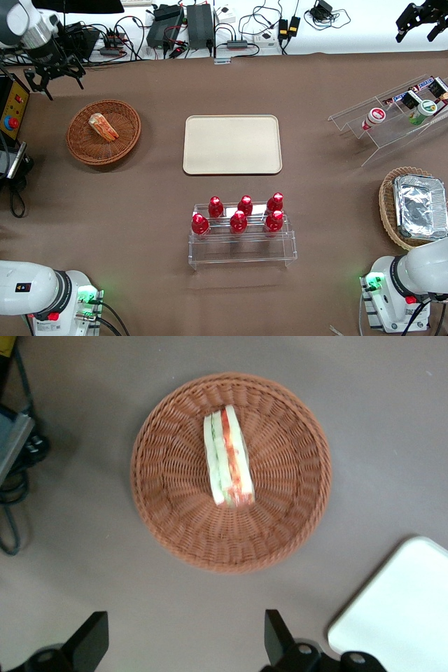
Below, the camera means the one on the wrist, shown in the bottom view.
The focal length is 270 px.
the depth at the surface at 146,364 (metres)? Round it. 0.41 metres
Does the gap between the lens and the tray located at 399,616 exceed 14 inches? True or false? True
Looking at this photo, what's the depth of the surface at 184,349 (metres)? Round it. 0.40 metres
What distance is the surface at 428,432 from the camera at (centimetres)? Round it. 42 centimetres
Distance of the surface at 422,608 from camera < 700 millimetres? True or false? True
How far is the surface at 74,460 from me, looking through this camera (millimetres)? 445 millimetres
